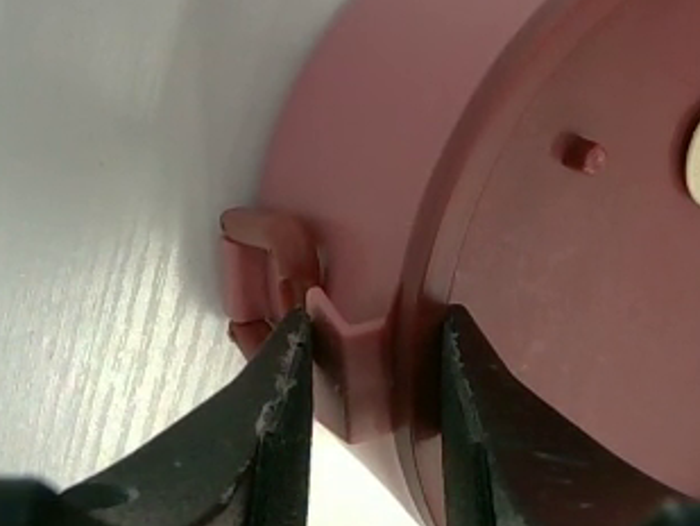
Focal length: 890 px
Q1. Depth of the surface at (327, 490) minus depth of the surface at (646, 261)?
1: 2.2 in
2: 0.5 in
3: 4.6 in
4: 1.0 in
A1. 1

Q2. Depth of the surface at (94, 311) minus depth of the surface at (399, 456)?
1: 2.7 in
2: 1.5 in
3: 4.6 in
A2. 2

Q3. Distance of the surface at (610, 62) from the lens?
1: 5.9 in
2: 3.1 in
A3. 1

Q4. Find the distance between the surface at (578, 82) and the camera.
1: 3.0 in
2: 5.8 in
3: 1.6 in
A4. 2

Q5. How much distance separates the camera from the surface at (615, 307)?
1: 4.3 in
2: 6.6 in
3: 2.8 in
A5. 2

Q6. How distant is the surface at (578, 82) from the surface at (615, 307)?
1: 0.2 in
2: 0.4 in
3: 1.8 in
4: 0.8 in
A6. 3

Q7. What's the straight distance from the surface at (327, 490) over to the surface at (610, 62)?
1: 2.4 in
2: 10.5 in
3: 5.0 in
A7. 3

